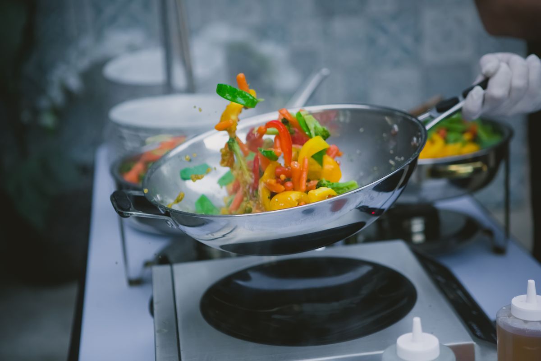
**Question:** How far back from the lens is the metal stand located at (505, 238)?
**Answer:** Somewhere near 1.56 meters.

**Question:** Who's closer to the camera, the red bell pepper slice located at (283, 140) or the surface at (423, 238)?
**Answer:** The red bell pepper slice located at (283, 140) is in front.

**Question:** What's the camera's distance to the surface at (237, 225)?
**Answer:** Estimated at 1.09 meters.

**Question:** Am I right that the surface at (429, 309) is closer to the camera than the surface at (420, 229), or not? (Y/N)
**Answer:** Y

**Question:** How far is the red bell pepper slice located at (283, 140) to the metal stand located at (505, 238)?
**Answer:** roughly 0.53 meters

